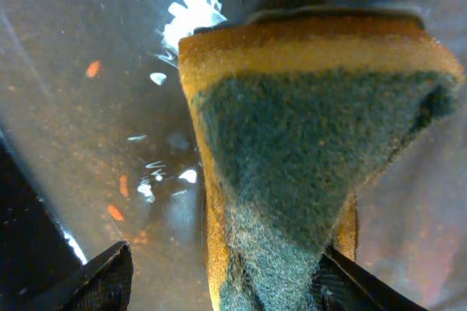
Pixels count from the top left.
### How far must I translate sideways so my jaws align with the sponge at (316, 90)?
Right: 1.9 cm

